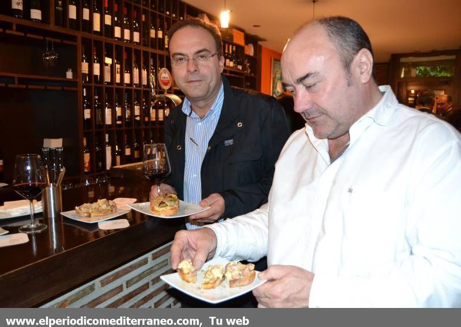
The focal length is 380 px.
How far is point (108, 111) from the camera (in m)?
4.703
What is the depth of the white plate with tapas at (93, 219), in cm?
170.9
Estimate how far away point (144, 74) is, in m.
5.277
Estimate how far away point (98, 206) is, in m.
1.741
